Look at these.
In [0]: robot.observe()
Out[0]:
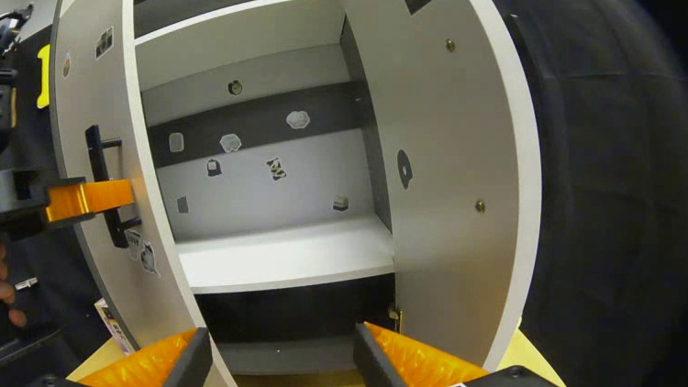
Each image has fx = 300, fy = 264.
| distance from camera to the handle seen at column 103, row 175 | 18 cm. |
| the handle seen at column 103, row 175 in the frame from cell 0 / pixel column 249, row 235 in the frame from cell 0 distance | 45 cm. |
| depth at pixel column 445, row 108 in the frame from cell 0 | 17 cm. |
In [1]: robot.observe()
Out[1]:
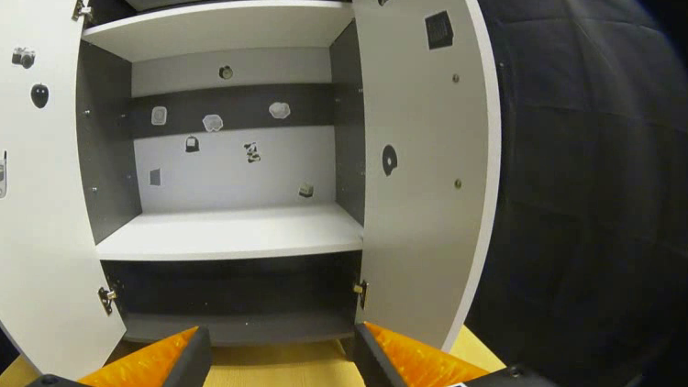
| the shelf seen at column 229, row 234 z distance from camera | 49 cm. |
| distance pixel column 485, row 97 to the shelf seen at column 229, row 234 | 46 cm. |
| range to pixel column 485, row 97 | 19 cm. |
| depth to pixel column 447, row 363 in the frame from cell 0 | 10 cm. |
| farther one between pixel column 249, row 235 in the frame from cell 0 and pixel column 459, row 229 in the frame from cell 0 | Pixel column 249, row 235 in the frame from cell 0. |
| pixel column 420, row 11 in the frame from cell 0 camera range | 15 cm. |
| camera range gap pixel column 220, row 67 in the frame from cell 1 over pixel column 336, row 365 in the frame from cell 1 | 9 cm. |
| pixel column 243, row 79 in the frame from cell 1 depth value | 61 cm. |
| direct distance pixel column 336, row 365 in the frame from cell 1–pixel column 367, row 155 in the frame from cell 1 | 46 cm. |
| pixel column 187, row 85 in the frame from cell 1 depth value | 57 cm. |
